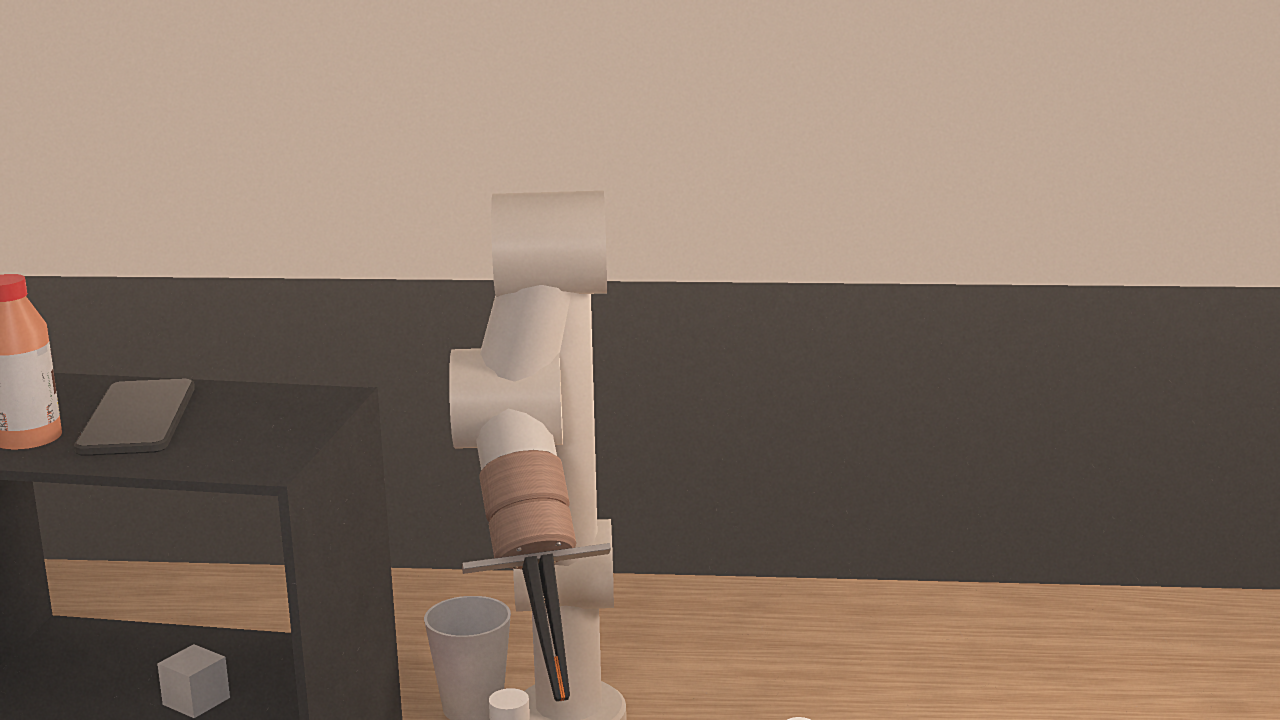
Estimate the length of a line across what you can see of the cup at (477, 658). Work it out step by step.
Real size ≈ 7.7 cm
Edge pixels: (432, 658), (506, 658)
Size in the image = 506 - 432 = 74 px
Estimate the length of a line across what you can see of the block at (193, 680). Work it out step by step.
Real size ≈ 5.4 cm
Edge pixels: (160, 685), (227, 676)
Size in the image = √((227 - 160)² + (685 - 676)²) = 68 px
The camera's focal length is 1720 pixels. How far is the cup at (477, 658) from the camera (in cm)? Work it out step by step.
Depth = focal length × real size / size in the image = 1720 × 7.7 / 74 = 179.0 cm
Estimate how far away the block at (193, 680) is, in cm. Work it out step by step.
Depth = focal length × real size / size in the image = 1720 × 5.4 / 68 = 136.6 cm
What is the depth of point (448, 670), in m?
1.798
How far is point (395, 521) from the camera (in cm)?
418.8
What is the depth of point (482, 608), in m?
1.857
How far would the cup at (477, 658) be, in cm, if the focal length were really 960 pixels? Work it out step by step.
Depth = focal length × real size / size in the image = 960 × 7.7 / 74 = 99.9 cm
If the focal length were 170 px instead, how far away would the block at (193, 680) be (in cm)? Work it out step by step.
Depth = focal length × real size / size in the image = 170 × 5.4 / 68 = 13.5 cm
